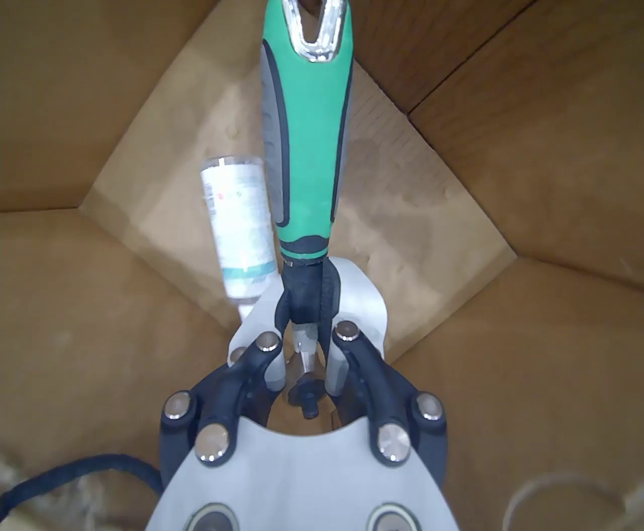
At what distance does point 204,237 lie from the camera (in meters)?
0.192

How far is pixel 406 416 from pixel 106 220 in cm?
24.1

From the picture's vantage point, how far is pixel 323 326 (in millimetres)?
109

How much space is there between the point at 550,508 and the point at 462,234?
164mm

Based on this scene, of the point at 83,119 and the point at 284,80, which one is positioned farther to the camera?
the point at 83,119

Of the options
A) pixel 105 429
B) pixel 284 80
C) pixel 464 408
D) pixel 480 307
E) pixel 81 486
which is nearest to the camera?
pixel 284 80

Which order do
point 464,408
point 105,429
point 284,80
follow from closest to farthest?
point 284,80, point 105,429, point 464,408

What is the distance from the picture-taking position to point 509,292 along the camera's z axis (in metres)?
0.181

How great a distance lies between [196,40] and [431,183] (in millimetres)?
191

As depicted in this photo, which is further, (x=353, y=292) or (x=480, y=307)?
(x=480, y=307)

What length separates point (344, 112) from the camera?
0.069 meters

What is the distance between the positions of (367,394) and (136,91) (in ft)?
0.710

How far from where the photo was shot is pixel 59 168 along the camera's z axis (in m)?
0.146

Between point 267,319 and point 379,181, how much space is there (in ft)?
0.438

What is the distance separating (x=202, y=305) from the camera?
0.681ft

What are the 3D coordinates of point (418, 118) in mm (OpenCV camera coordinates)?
(66, -94, 153)

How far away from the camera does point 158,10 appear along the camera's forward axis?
11.4 cm

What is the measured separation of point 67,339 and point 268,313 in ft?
0.393

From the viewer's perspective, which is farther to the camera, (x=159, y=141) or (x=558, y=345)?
(x=159, y=141)

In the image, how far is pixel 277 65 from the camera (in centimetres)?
6.0

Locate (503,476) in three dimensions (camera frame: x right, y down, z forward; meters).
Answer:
(0.090, 0.102, 0.107)

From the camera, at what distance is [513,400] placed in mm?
128

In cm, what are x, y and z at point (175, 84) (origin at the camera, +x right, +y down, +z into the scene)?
(-9.8, -12.4, 15.9)
